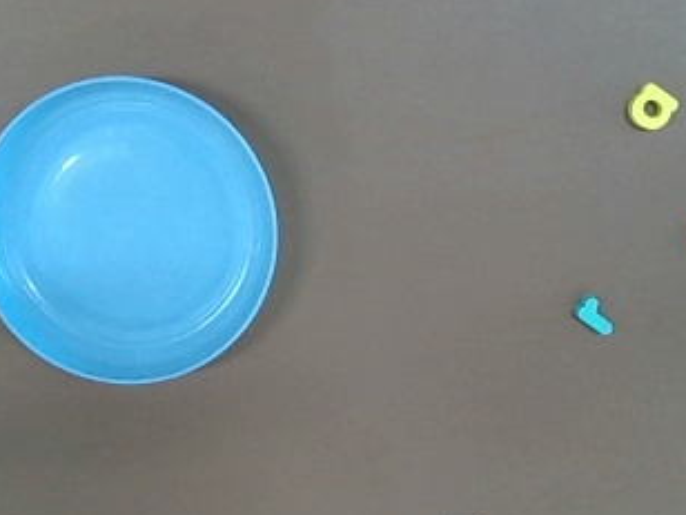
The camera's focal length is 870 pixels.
Q: How about the blue plate, does it exceed 10 in across? Answer yes or no.
A: No.
Q: Camera-to-blue plate range in inches?
A: About 22.4 in.
